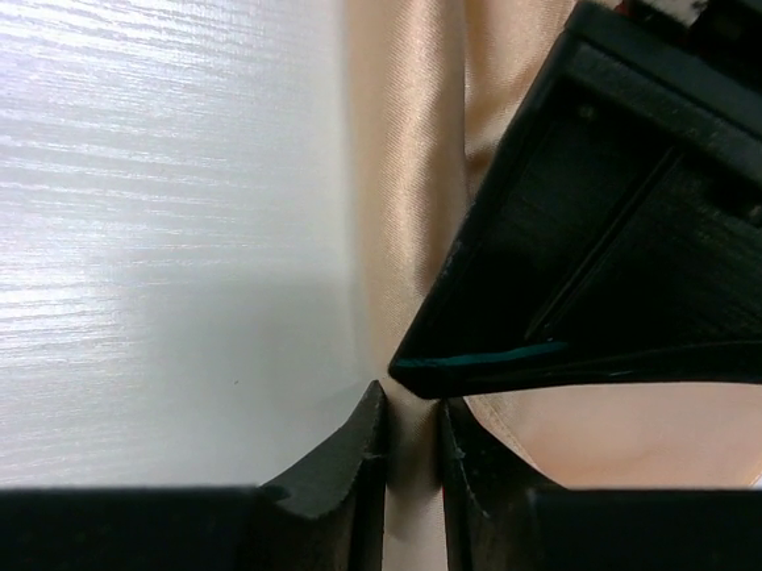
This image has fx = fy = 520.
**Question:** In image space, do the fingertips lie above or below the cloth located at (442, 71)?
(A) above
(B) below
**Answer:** (B)

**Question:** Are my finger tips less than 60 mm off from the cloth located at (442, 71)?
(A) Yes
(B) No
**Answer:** (B)

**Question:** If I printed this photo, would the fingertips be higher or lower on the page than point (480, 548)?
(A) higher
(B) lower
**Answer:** (A)

